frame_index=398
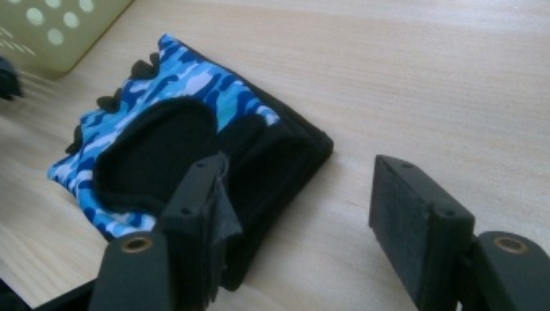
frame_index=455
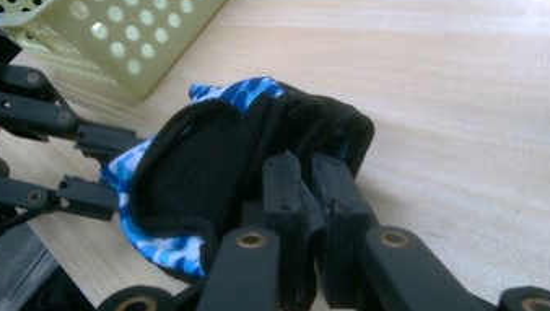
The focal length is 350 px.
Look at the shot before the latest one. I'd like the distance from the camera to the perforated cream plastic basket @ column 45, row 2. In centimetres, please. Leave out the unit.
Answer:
20.8
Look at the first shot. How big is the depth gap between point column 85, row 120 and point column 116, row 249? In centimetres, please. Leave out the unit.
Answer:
11.4
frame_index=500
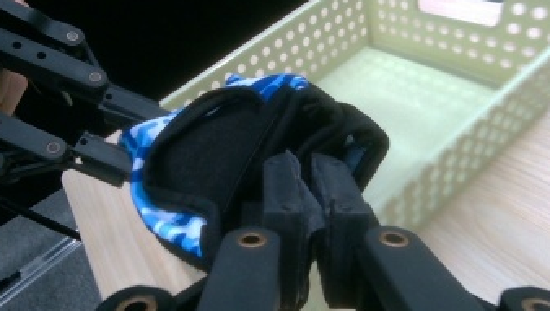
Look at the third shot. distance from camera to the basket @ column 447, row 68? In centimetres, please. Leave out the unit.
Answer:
34.2
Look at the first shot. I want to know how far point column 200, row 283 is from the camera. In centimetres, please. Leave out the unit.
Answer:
7.1
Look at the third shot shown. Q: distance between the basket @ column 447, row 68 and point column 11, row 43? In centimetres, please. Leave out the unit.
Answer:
34.1
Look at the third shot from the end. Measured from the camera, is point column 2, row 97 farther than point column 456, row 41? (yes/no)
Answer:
Yes
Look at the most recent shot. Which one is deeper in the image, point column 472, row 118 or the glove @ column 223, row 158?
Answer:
point column 472, row 118
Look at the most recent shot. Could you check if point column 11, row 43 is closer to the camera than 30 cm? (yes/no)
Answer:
Yes
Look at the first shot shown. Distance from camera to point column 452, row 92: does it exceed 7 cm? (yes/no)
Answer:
Yes
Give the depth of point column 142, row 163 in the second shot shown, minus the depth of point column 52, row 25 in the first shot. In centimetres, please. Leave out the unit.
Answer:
-9.4
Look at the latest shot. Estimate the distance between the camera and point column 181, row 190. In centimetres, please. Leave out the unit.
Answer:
11.1
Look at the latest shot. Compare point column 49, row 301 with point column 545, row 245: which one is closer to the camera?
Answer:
point column 545, row 245
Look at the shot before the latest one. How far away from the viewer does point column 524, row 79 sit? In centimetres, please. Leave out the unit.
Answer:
13.6
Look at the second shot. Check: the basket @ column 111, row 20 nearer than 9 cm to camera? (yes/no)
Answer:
No
